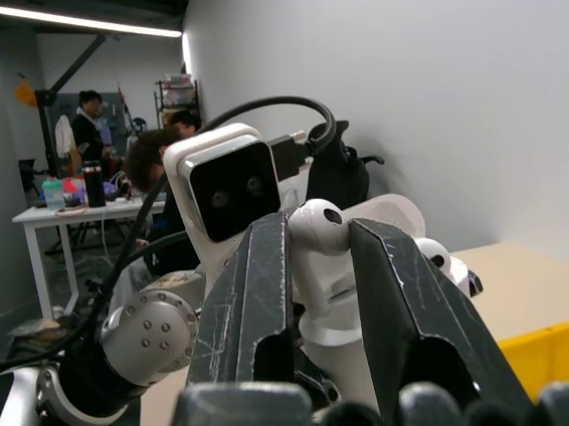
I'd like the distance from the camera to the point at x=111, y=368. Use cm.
Approx. 26.0 centimeters

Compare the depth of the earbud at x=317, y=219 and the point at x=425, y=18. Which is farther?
The point at x=425, y=18

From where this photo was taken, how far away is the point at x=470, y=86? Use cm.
Approx. 87.3 centimeters

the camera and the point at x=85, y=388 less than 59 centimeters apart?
Yes

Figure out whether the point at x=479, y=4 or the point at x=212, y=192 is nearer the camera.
The point at x=212, y=192

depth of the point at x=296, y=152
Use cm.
Approx. 20.5 centimeters

